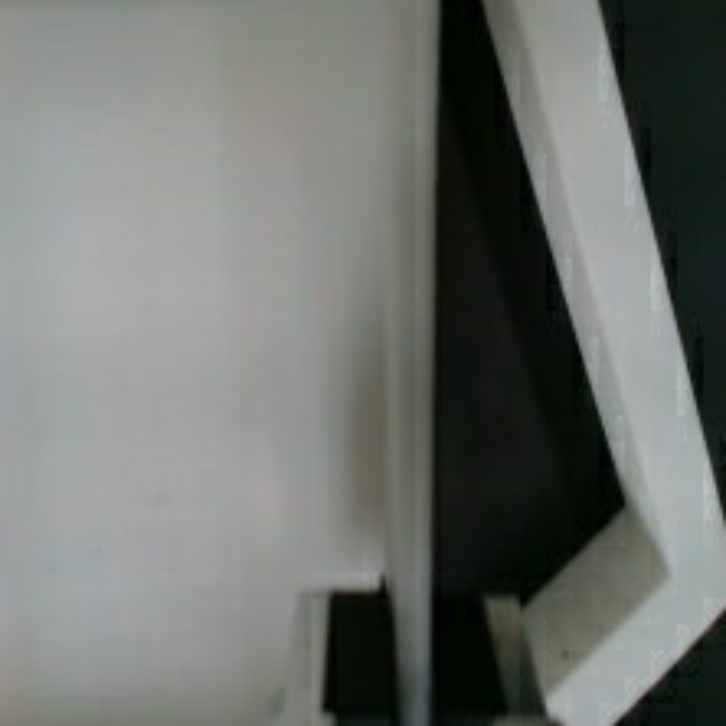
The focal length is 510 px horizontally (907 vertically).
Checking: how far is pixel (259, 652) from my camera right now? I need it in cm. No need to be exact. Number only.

15

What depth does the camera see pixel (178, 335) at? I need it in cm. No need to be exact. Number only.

14

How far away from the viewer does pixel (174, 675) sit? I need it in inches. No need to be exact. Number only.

6

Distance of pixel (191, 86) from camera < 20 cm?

yes

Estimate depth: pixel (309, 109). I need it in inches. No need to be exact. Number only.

5

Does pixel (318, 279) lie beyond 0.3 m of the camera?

no

